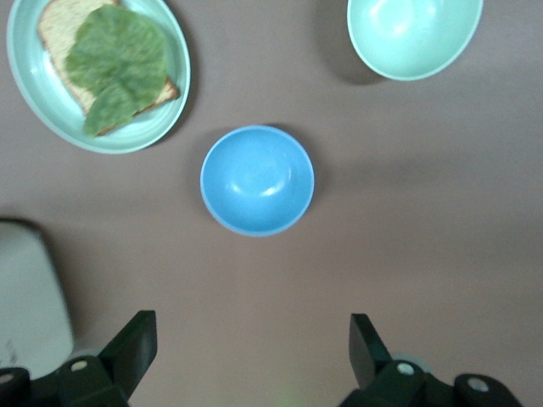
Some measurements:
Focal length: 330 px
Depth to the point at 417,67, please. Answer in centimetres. 36.5 centimetres
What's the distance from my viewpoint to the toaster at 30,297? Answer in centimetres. 42.5 centimetres
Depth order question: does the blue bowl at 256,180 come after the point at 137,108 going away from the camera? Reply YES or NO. YES
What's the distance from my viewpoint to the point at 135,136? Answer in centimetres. 41.3 centimetres
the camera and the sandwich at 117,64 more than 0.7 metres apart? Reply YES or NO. NO
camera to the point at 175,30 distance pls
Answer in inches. 14.3 inches
